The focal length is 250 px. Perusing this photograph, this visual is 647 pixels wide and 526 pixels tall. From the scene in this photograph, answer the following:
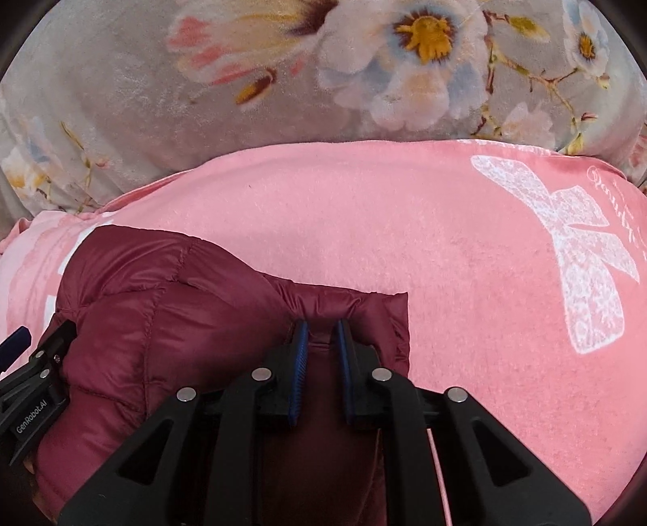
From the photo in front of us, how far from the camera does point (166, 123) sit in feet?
0.71

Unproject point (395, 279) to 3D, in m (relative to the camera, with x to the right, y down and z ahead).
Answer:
(0.045, 0.011, 0.152)

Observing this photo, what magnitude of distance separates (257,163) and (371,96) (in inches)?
5.94

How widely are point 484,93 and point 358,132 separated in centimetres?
18.4

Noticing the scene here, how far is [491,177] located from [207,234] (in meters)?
0.31

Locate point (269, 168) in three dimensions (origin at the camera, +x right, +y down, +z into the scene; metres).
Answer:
(-0.055, -0.096, 0.241)

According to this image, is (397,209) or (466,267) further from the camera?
(397,209)

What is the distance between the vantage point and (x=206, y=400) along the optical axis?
67mm

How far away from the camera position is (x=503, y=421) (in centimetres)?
8.8

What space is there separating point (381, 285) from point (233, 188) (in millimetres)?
169

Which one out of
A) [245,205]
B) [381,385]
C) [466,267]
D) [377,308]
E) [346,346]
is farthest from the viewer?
[245,205]

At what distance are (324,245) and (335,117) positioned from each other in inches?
7.05

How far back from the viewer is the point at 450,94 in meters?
0.22

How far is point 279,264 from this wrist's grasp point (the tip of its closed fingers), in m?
0.06

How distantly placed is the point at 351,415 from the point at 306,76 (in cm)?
27.7

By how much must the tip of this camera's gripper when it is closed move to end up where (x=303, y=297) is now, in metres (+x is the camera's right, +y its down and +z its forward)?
(-0.010, -0.020, -0.014)

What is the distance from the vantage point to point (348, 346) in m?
0.09

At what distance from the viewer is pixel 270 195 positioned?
0.697 feet

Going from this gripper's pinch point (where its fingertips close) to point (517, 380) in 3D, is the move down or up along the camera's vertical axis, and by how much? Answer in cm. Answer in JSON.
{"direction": "down", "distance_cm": 3.3}

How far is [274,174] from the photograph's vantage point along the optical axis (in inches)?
9.09

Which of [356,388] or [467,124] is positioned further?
[467,124]

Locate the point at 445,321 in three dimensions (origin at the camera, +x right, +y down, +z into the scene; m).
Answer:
(0.072, 0.035, 0.131)

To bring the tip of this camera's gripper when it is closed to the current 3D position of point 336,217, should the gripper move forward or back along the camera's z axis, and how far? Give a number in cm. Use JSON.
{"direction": "forward", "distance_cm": 5.9}

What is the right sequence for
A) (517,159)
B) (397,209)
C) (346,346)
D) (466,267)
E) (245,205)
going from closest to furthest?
1. (346,346)
2. (466,267)
3. (397,209)
4. (245,205)
5. (517,159)

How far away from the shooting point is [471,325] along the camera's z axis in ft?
0.42

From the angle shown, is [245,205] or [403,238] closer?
[403,238]

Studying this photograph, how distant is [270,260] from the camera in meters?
0.17
